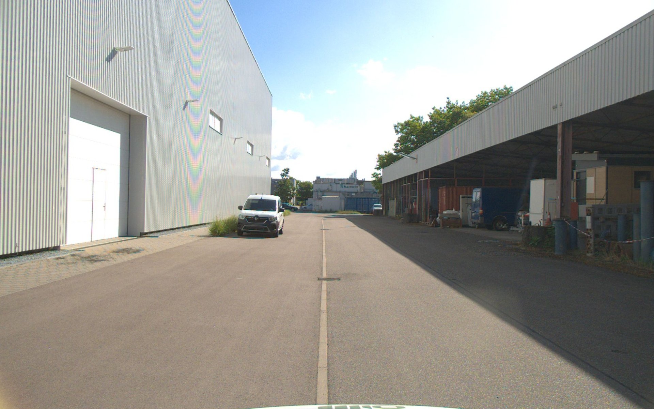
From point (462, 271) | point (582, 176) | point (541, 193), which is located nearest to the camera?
point (462, 271)

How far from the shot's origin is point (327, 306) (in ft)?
28.1

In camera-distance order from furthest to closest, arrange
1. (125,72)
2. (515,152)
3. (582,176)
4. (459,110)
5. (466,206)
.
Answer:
(459,110), (515,152), (466,206), (582,176), (125,72)

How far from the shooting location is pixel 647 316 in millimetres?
7313

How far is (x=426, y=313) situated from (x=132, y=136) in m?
16.3

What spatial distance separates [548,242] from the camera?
17050 millimetres

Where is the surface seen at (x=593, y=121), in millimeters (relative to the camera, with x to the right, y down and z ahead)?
(12254, -3545, 25793)

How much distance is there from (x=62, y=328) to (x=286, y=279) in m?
5.53

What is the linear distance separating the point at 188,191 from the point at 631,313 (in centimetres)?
2307

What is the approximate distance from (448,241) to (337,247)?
15.7ft

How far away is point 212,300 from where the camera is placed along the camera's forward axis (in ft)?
28.3

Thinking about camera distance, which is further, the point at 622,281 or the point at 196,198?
the point at 196,198

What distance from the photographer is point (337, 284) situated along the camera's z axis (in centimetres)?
1105

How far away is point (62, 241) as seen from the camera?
14.3m

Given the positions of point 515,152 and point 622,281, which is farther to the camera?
point 515,152

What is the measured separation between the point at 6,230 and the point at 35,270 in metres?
1.52

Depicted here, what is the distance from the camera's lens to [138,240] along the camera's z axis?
63.7ft

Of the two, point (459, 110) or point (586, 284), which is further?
point (459, 110)

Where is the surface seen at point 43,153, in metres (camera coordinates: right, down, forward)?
(-6.95, -1.10, 13.23)

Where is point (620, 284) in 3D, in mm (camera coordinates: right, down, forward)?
(5296, 1464, 10110)

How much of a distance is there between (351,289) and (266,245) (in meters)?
9.81

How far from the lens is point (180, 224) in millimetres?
25986

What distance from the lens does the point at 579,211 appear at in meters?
17.3
